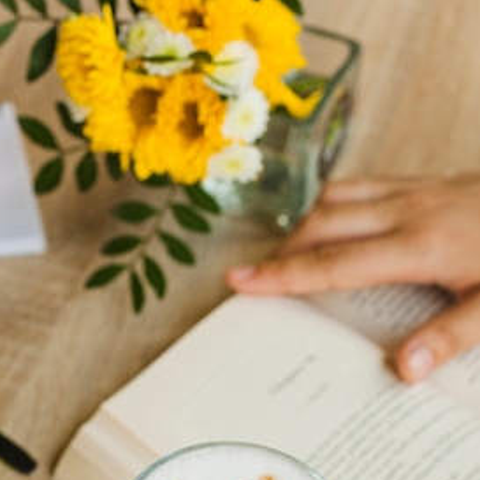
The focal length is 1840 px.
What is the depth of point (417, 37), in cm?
110.3
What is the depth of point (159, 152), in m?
0.888
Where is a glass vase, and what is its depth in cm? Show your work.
Position in the image: (299, 138)
Edges: (257, 220), (350, 39)
Size in pixels = sqrt((350 - 257)**2 + (220 - 39)**2) = 203 px
Actual size ~ 10.8 cm
Distance from the camera = focal length * actual size / size in pixels = 1840 * 10.8 / 203 = 97.9 cm
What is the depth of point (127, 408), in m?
0.877
